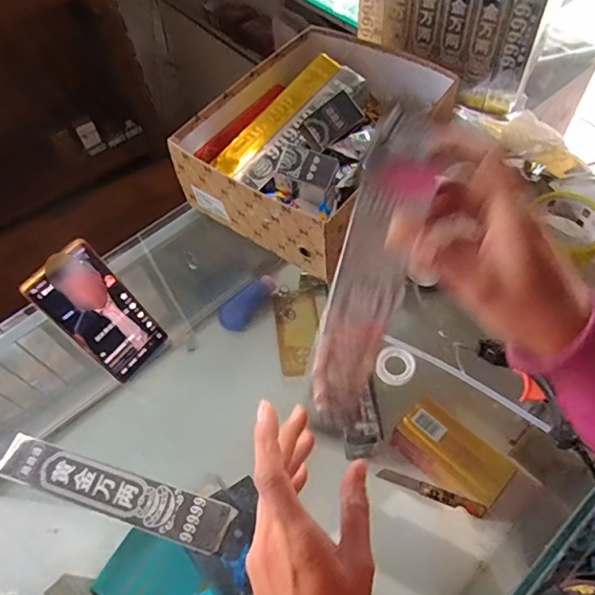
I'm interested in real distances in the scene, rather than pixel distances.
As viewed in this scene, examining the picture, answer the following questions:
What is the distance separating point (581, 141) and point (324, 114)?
1.728 meters

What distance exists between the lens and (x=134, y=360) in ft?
1.754

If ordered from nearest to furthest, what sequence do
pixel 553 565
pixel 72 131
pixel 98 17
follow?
pixel 553 565 → pixel 98 17 → pixel 72 131

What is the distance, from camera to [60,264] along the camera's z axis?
0.456 meters

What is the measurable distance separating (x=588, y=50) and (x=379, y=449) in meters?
0.990

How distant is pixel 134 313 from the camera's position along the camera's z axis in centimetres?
52.0

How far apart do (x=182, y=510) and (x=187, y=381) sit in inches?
15.34

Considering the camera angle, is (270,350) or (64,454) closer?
(64,454)

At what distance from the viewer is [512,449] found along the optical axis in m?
0.679

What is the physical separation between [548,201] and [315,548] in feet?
1.701

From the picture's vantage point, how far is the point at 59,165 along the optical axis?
1.357m

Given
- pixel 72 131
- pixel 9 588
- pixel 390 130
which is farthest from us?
pixel 72 131

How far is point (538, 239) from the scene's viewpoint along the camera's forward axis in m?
0.266

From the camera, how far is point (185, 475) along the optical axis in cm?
81.3

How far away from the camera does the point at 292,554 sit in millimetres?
266

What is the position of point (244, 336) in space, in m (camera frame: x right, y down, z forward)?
(-0.090, 0.066, 0.823)

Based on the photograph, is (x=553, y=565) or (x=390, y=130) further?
(x=553, y=565)

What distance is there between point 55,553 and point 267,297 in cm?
48.1

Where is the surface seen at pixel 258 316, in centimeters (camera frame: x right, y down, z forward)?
(-6.7, 3.2, 82.4)

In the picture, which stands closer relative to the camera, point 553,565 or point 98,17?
point 553,565

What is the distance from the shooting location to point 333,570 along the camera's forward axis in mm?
266

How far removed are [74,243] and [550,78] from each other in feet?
3.651

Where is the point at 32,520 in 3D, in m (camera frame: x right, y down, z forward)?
(-0.376, 0.316, 0.685)
